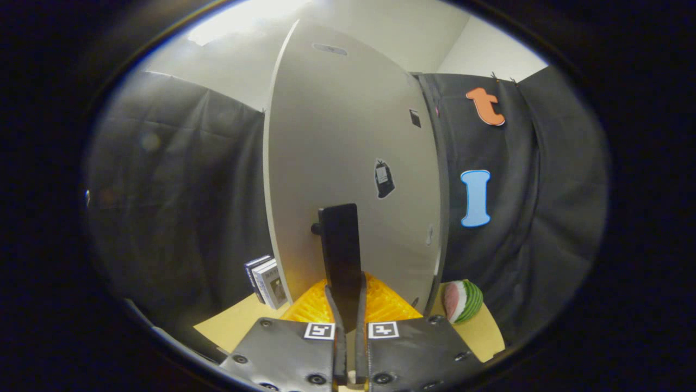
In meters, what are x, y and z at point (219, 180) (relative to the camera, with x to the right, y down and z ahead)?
(-0.702, -0.137, 0.748)

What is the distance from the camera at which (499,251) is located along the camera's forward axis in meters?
0.647

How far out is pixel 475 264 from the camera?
0.718m

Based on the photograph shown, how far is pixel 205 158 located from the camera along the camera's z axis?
64.9cm

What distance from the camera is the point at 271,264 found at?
66.3cm

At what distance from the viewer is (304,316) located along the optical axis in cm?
7.9

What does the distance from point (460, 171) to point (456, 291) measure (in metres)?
0.606

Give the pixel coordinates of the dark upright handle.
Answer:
(340,256)

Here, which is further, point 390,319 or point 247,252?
point 247,252

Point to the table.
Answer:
(238, 324)

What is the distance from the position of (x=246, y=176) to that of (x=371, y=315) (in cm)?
106.5

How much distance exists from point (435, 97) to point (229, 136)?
1.154 m

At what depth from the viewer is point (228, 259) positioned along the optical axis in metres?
0.758

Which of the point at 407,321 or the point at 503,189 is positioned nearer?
the point at 407,321

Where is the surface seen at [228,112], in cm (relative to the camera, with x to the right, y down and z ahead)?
(-72.6, -60.7, 71.4)

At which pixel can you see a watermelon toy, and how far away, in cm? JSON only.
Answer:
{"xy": [463, 301], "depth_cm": 46.0}

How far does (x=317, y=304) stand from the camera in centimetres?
9.3

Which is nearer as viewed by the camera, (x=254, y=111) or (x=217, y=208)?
(x=217, y=208)

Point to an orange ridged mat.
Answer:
(386, 304)

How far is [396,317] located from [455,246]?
2.838 feet

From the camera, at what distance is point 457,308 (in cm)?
44.7

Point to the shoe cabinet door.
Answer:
(348, 163)
